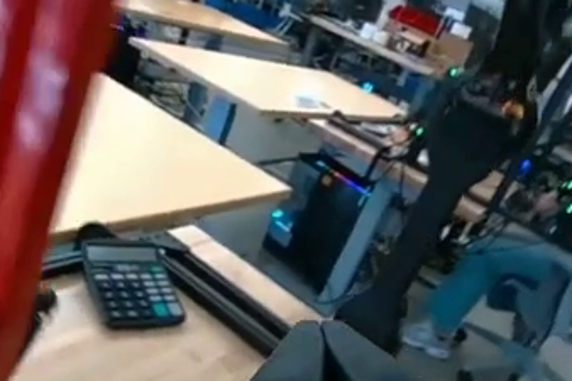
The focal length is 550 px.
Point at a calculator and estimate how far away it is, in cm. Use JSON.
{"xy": [129, 288], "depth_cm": 76.1}
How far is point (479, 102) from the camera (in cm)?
52.9
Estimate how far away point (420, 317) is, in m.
2.658
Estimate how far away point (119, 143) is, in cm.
126.5
